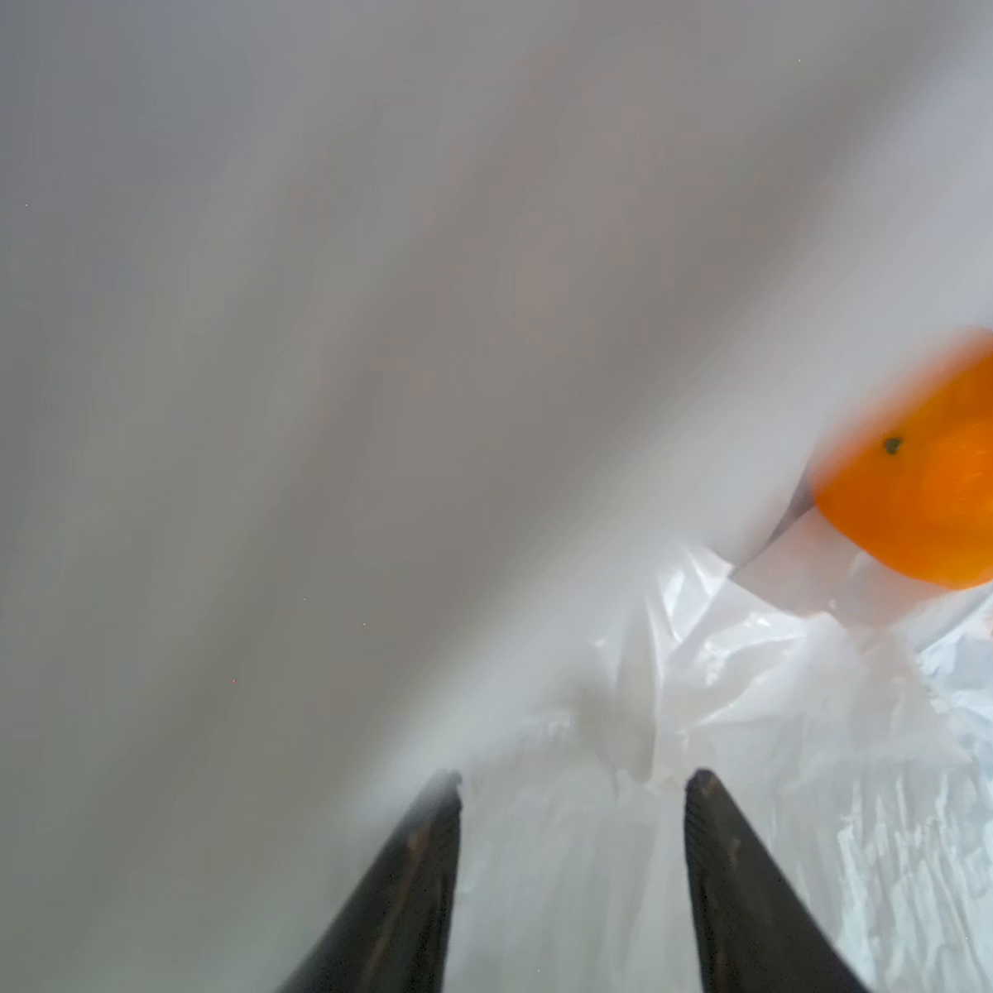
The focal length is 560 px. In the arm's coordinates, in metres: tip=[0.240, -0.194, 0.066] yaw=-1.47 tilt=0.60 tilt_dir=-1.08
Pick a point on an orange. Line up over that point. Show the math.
Orange: pixel (961, 491)
Going straight down, the gripper lands at: (447, 651)
Offset right in the image ≈ 0.124 m
Offset up in the image ≈ 0.035 m
Image right, in the arm's axes = (cos(yaw), sin(yaw)) = (cos(-1.47), sin(-1.47)) = (0.101, -0.995)
Image up, in the arm's axes = (-sin(yaw), cos(yaw)) = (0.995, 0.101)
Move = offset right × image right + offset up × image up = 0.124 × (0.101, -0.995) + 0.035 × (0.995, 0.101) = (0.047, -0.120) m
Goal = tip + move = (0.240, -0.194) + (0.047, -0.120) = (0.287, -0.314) m
Distance to move = √(0.047² + (-0.120)²) = 0.129 m
Lined up before the move (within 0.02 m)? 0.129 ≥ 0.02, so no
